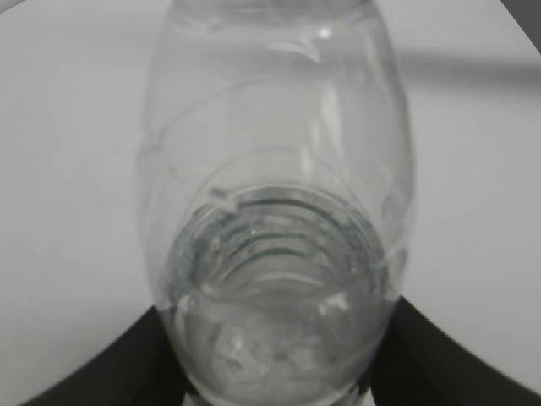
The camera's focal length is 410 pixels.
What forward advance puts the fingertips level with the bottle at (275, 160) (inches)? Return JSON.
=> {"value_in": 6.3}
